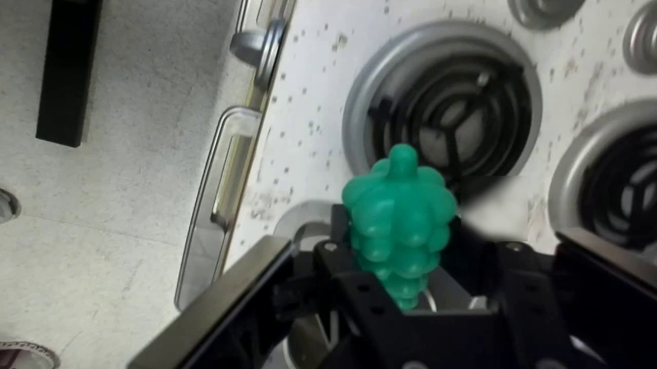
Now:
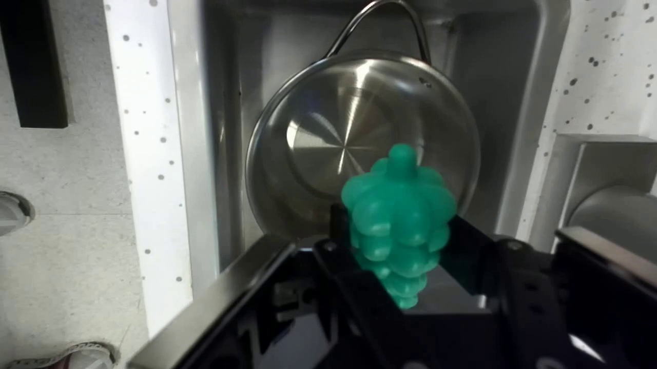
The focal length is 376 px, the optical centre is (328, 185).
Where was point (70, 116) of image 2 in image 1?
[84, 135]
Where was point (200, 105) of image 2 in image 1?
hidden
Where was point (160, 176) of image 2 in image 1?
hidden
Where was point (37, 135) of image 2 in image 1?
[47, 145]
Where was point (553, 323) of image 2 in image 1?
on the gripper
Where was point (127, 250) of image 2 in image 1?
[98, 262]
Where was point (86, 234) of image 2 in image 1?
[63, 241]
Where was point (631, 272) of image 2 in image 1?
on the gripper
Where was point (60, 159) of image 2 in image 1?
[61, 170]
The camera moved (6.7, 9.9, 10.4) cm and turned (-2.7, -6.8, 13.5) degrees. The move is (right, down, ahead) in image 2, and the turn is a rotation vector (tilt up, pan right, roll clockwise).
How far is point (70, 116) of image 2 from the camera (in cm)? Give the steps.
In image 1: (84, 135)
Lens distortion: small
With the camera's turn undone = (84, 135) rotated by (2.7, 6.8, -13.5) degrees = (136, 171)
Shift in x = 136 − 70 = 66 px
Pixels from centre = 136 − 328 = -192 px
Depth = (focal length × move right − pixels from centre × move ahead) ÷ shift = (376 × 6.7 − (-192) × 10.4) ÷ 66 = (2519.2 − (-1996.8)) ÷ 66 = 4516 ÷ 66 = 68.4 cm
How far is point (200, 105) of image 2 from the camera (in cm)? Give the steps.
In image 1: hidden, so can't triangulate
Depth by eye ≈ 17.9 cm
